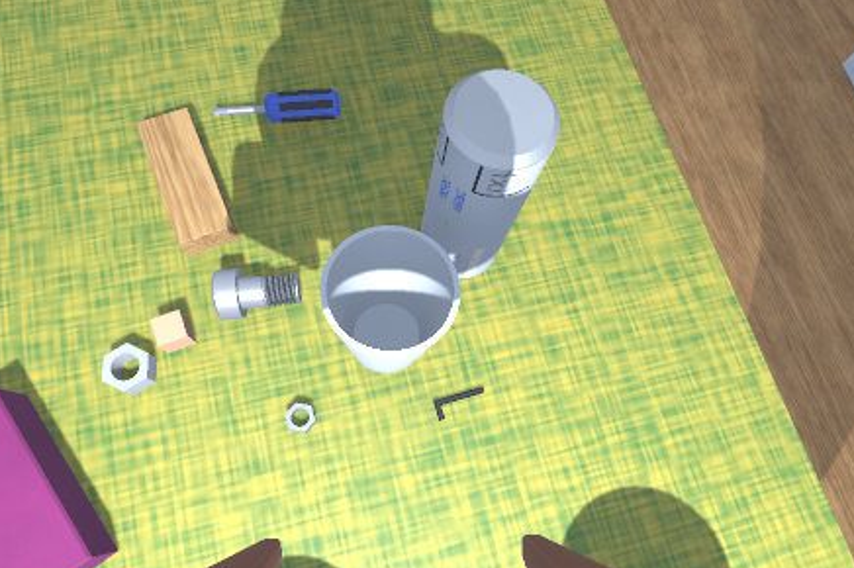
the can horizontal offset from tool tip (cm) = right by 3.7
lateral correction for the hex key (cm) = right by 3.4
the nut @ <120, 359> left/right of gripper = left
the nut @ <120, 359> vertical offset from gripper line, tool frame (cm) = up by 2.6
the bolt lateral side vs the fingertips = left
